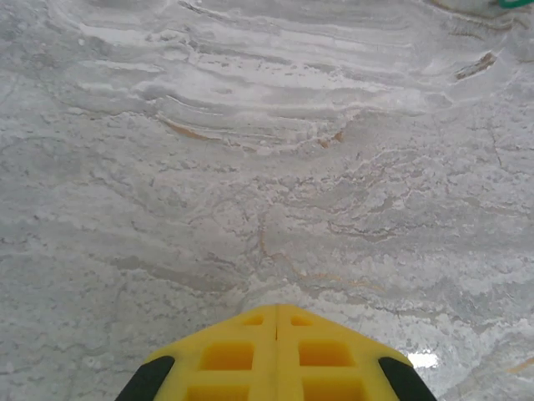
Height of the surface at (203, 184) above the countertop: 0mm
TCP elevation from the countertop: 35mm
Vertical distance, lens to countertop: 131mm
